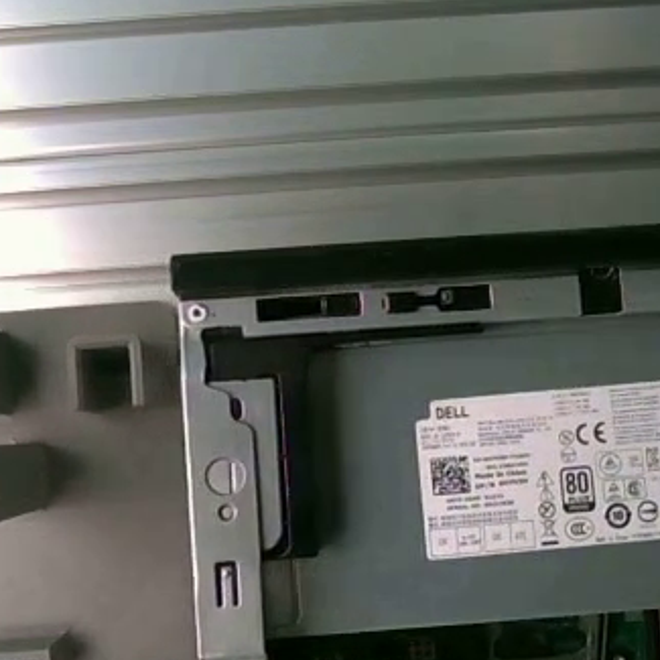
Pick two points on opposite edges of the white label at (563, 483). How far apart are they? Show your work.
Real size ~ 4.2 cm
Edge pixels: (554, 390), (569, 545)
Apparent size = sqrt((569 - 554)**2 + (545 - 390)**2) = 156 px
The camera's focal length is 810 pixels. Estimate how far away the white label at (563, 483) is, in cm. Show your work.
Distance from the camera = focal length * real size / apparent size = 810 * 4.2 / 156 = 21.8 cm
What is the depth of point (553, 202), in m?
0.38
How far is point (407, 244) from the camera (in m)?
0.21
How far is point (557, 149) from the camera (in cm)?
38.2
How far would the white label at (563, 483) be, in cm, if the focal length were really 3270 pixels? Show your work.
Distance from the camera = focal length * real size / apparent size = 3270 * 4.2 / 156 = 88.0 cm
